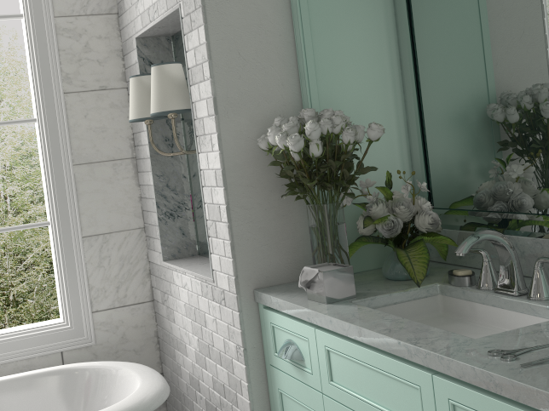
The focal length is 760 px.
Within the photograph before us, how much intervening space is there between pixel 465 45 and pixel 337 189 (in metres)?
0.67

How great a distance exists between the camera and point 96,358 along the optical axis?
12.5ft

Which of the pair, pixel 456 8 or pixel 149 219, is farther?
pixel 149 219

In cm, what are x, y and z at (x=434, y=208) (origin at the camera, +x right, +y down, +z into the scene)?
(61, 1, 296)

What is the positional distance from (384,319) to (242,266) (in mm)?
748

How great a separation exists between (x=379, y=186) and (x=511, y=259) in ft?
1.78

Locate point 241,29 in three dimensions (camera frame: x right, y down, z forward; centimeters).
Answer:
(-12, -66, 278)

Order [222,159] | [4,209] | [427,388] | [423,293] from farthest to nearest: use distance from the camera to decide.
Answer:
[4,209] → [222,159] → [423,293] → [427,388]

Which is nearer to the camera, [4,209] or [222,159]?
[222,159]

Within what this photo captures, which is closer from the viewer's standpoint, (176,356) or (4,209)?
(176,356)

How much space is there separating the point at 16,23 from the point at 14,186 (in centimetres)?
188

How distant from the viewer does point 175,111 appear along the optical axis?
3003 mm

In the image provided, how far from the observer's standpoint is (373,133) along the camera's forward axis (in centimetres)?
256

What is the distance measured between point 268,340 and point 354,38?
119 centimetres

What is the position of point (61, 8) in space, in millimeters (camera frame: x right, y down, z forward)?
(-1061, -984, 3666)

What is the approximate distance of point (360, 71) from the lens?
2.93m

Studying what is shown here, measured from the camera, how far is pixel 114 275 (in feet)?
12.6

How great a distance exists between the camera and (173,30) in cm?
346

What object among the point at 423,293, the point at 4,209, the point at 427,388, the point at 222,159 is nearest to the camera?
the point at 427,388

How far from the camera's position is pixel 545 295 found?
2243mm

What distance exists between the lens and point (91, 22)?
373 centimetres

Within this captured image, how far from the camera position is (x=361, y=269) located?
9.71ft

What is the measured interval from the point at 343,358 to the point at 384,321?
196mm
